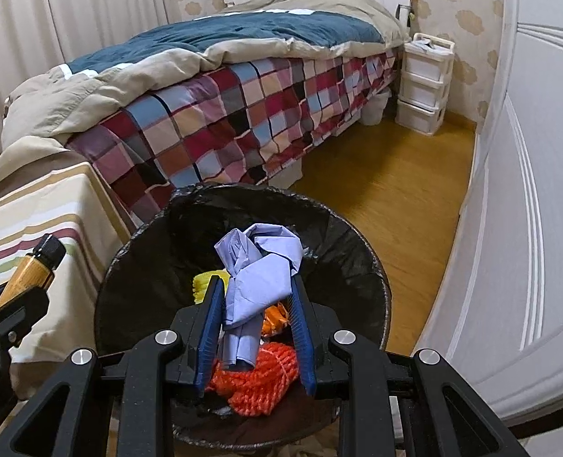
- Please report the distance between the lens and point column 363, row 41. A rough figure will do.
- 91 centimeters
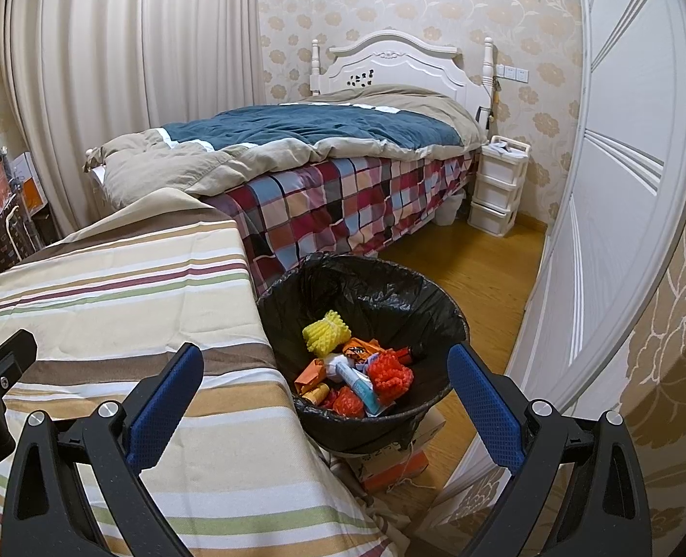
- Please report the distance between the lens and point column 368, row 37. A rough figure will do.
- 175 centimeters
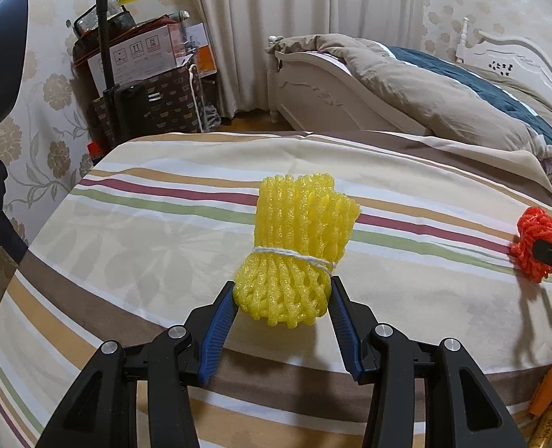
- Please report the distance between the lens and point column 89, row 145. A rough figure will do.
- 69 centimeters
